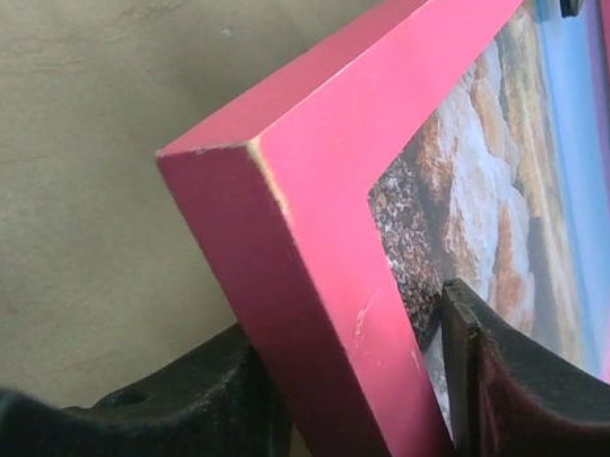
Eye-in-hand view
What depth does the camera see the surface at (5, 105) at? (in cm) around 21 cm
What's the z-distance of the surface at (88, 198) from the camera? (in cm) around 22 cm
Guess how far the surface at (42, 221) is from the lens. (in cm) around 20 cm
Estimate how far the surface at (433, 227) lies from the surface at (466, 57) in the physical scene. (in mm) around 46 mm
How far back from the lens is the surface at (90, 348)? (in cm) around 20 cm
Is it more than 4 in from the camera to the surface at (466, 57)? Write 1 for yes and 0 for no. 1
